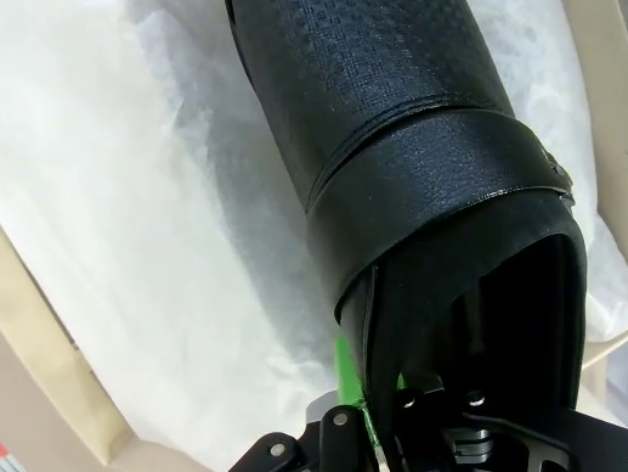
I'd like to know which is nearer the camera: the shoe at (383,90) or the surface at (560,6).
Should be the shoe at (383,90).
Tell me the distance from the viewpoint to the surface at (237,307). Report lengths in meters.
0.184 m, roughly.
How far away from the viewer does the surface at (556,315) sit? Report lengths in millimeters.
It's roughly 104 mm from the lens.
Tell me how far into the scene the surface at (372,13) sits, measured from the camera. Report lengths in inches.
About 3.8 in from the camera.
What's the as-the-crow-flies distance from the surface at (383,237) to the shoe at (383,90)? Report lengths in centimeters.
I'd say 3.4 cm.
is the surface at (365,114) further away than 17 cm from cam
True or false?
false
